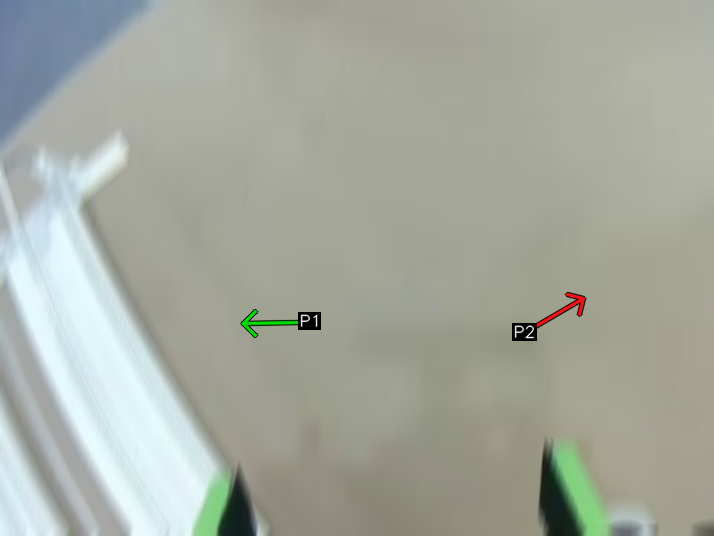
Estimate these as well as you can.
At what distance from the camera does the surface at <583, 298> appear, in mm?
234 mm
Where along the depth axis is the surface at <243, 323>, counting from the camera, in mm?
261 mm
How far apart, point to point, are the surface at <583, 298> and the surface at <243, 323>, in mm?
164 mm
